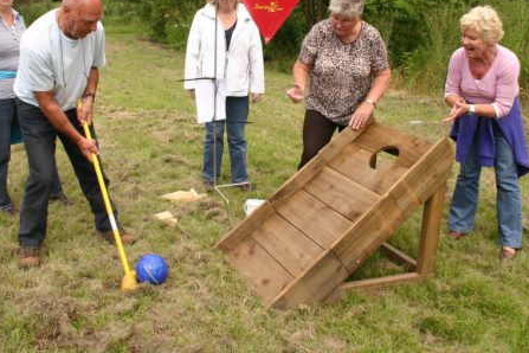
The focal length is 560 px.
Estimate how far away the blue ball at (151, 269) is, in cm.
323.4
